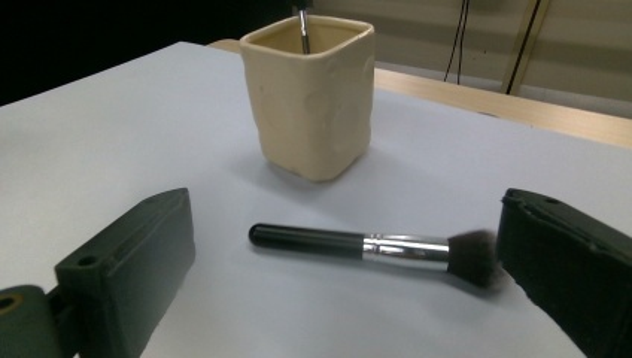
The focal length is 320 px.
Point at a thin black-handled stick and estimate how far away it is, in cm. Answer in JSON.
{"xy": [303, 29], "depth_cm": 26.2}
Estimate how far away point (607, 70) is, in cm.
109.9
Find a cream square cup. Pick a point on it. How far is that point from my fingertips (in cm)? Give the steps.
Where the fingertips would meet: at (340, 203), depth: about 11.2 cm
Cream square cup: at (313, 96), depth: about 21.2 cm
Forward = object depth - fingertip depth = 21.2 - 11.2 = 10.0 cm
Right of the fingertips: about -1.0 cm
Down from the fingertips: about -6.3 cm
Total distance = sqrt(forward^2 + right^2 + down^2) = sqrt(10.0^2 + (-1.0)^2 + (-6.3)^2) = 11.9 cm
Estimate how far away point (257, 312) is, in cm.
18.9
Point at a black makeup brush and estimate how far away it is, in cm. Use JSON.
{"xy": [373, 245], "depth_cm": 20.0}
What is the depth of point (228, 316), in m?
0.188
